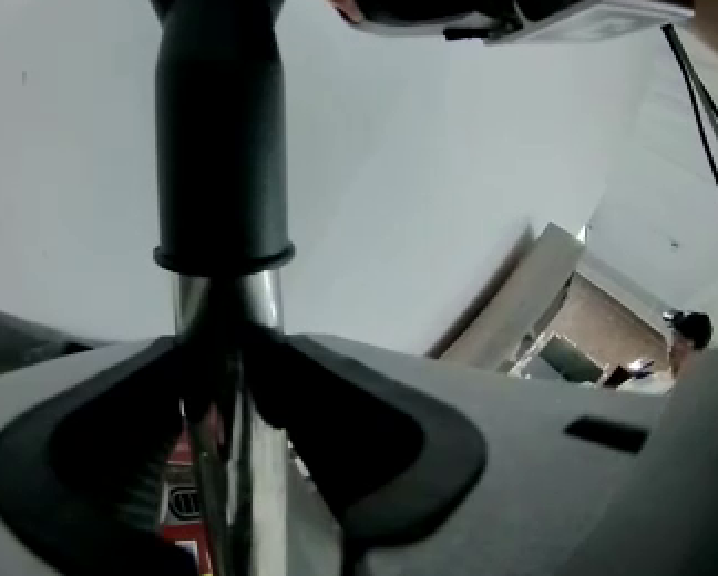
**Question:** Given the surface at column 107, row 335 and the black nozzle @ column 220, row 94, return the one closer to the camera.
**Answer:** black nozzle @ column 220, row 94

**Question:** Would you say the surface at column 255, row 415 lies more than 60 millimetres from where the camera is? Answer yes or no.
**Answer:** yes

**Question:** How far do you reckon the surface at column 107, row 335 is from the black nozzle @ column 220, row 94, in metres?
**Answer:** 0.418

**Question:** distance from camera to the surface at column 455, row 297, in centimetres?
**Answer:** 95.5

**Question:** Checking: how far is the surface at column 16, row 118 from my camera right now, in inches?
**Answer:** 6.0

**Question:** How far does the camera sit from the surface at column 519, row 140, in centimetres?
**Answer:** 69.3

